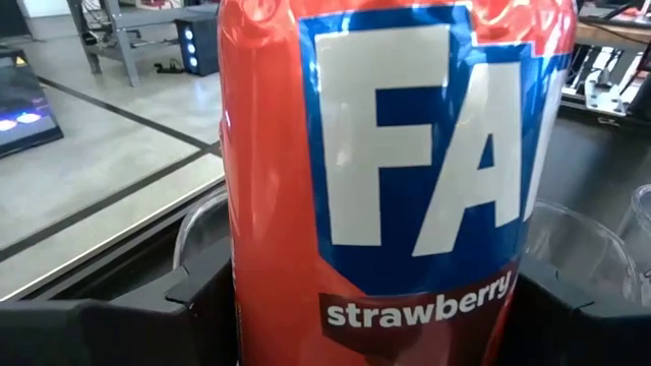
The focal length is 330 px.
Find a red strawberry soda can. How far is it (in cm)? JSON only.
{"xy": [392, 95], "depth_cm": 5.0}
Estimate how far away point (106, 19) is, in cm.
277.4
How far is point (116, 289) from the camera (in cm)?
22.1
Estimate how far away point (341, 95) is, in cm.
5.1
